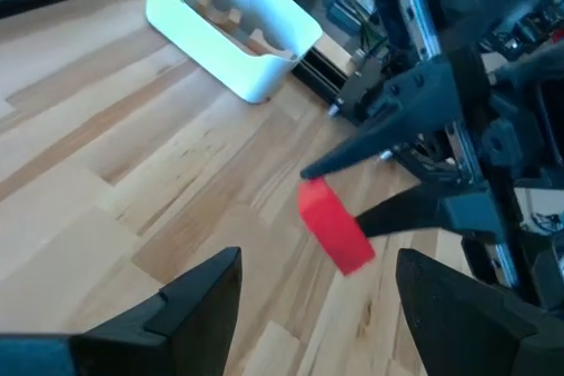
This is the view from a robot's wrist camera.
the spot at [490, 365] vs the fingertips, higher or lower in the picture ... lower
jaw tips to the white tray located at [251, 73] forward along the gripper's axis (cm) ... 35.5
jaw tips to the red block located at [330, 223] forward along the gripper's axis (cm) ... 3.9
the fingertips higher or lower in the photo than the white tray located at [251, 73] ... lower
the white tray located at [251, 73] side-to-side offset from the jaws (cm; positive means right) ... -6.0
